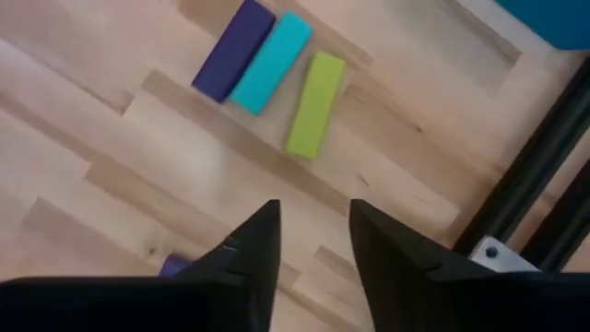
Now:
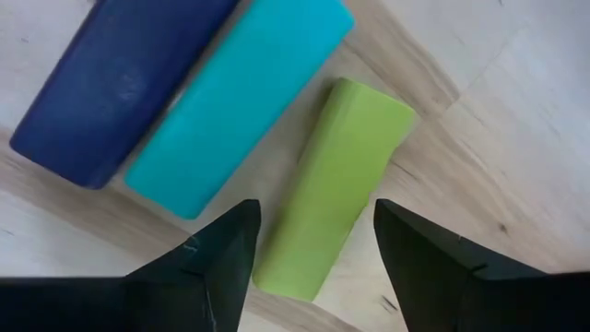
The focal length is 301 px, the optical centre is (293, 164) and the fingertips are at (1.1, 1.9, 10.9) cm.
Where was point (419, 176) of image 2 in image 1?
[364, 102]
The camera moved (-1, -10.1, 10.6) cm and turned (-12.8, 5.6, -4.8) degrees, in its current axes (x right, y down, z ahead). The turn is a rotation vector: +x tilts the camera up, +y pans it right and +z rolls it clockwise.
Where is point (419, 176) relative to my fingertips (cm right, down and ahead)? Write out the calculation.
In image 1: (364, 102)
Lens distortion: small
With the camera's turn undone = (364, 102) rotated by (12.8, -5.6, 4.8) degrees = (346, 35)
Shift in y = 35 - 176 = -141 px
Pixels from centre = 35 - 164 = -129 px
Depth = (focal length * move down - pixels from centre * move ahead) / shift = (301 * (-10.1) - (-129) * 10.6) / (-141) = (-3040.1 - (-1367.4)) / (-141) = -1672.7 / (-141) = 11.9 cm
Right of the camera = (x - centre x) * depth / focal length = (419 - 293) * 11.9 / 301 = 5.0 cm
Down from the camera = (y - centre y) * depth / focal length = (176 - 164) * 11.9 / 301 = 0.5 cm
From the fingertips = (right, down, depth) - fingertips = (5.0, 0.5, 11.9) - (1.1, 1.9, 10.9) = (3.9, -1.4, 1.0) cm
Between the fingers? maybe
